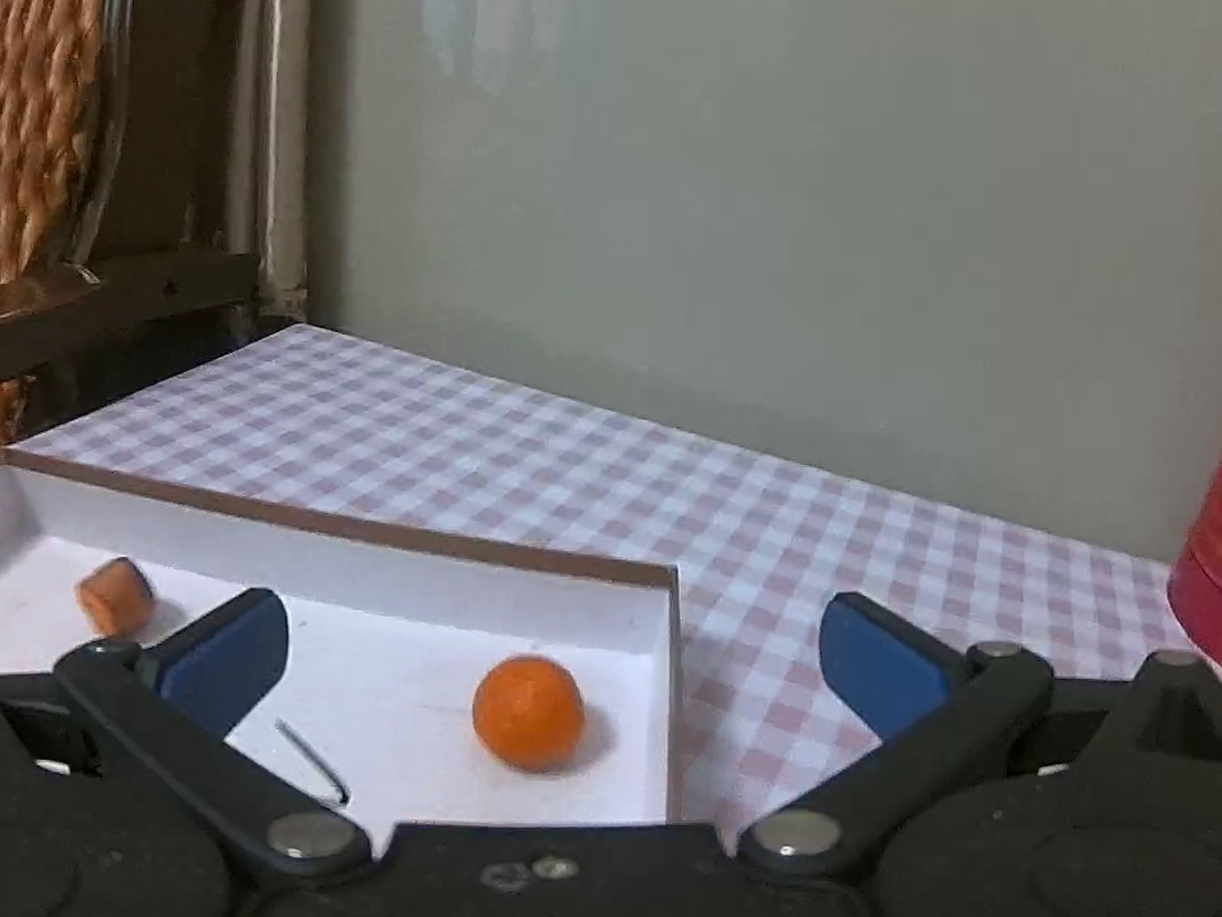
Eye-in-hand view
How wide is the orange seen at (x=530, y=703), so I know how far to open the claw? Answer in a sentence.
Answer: Width-wise, the orange seen at (x=530, y=703) comes in at 3.8 centimetres.
